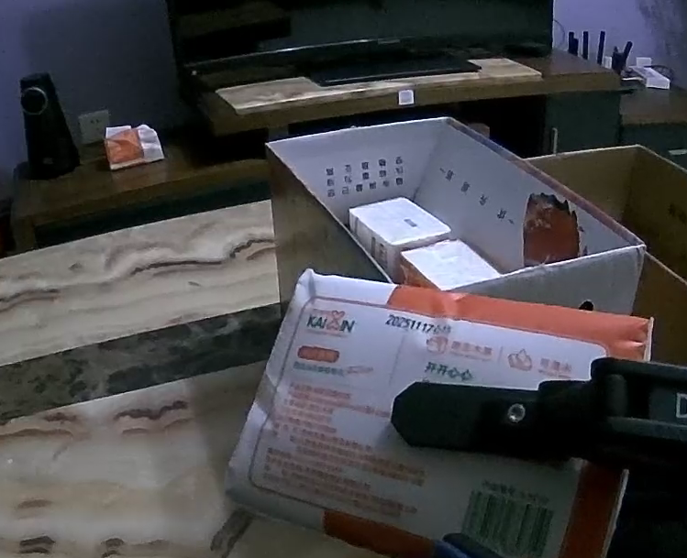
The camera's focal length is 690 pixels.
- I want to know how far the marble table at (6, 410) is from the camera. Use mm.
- 681 mm
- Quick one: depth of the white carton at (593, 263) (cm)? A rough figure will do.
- 49 cm
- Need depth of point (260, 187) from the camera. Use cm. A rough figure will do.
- 165 cm
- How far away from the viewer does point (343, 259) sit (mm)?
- 538 mm
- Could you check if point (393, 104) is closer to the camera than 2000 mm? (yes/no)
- Yes
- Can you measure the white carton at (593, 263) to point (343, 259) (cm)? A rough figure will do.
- 19 cm
